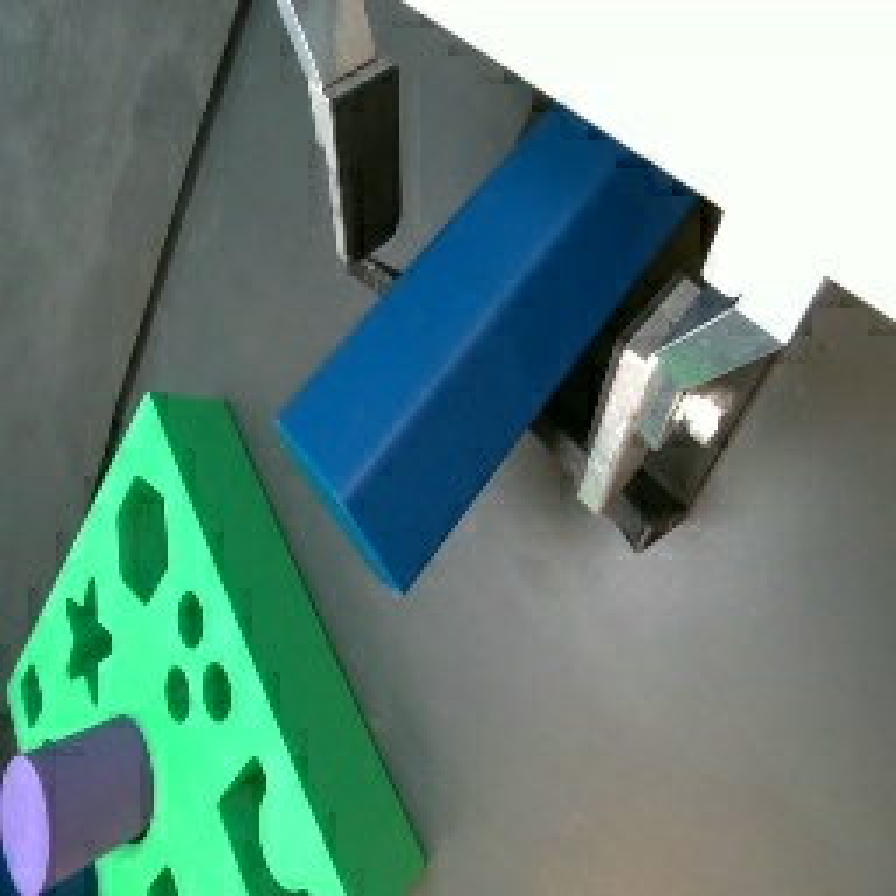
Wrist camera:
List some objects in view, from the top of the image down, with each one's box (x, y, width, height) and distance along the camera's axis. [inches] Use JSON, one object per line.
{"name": "green triangular block", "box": [7, 396, 417, 500], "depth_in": 11.1}
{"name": "purple cylinder", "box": [0, 718, 154, 178], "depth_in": 10.1}

